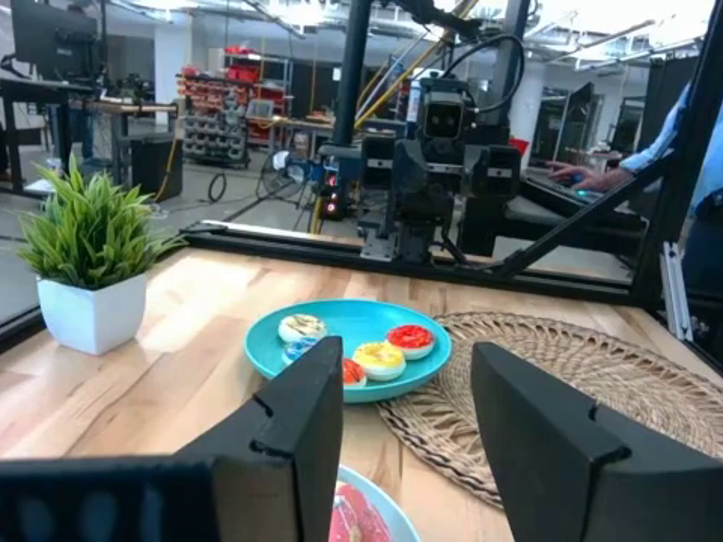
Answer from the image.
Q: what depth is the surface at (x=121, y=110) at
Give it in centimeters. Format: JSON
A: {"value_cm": 406.6}
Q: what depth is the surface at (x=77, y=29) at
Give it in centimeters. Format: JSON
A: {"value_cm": 383.8}
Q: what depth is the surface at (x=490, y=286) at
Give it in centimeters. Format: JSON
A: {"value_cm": 85.7}
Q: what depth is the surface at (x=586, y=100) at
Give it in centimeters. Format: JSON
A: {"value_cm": 412.8}
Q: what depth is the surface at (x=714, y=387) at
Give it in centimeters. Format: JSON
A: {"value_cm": 55.9}
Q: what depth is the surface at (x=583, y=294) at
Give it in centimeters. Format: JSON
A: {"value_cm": 85.5}
